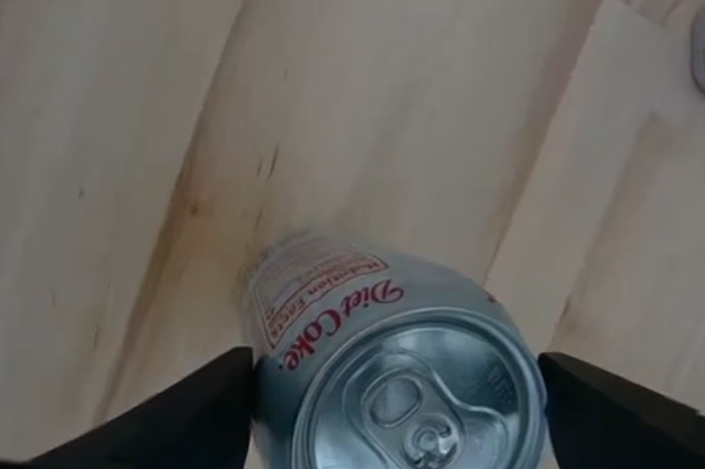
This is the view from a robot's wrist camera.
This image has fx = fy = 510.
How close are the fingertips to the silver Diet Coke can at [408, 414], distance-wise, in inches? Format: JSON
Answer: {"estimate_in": 0.4}
